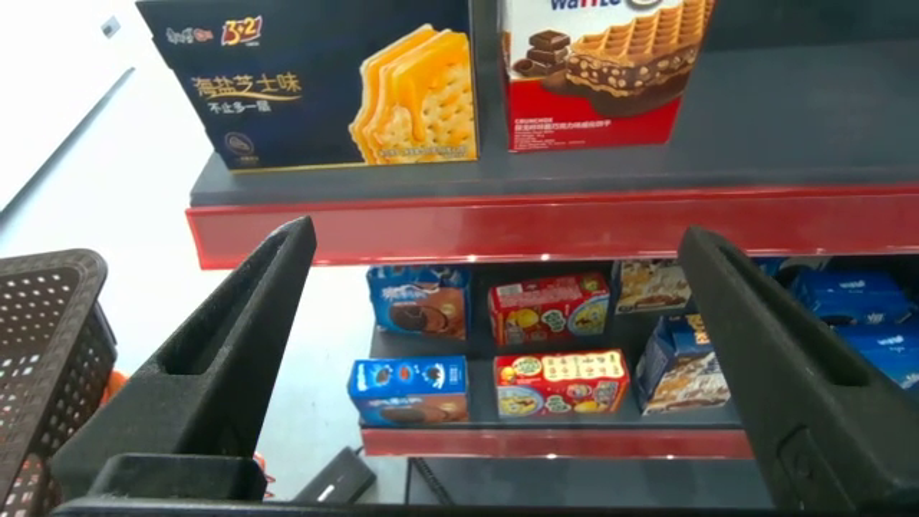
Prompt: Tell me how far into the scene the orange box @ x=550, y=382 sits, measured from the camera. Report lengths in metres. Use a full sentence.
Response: The z-distance from the camera to the orange box @ x=550, y=382 is 0.527 m.

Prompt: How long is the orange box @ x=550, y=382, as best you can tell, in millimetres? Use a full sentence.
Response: In real life, the orange box @ x=550, y=382 is about 140 mm long.

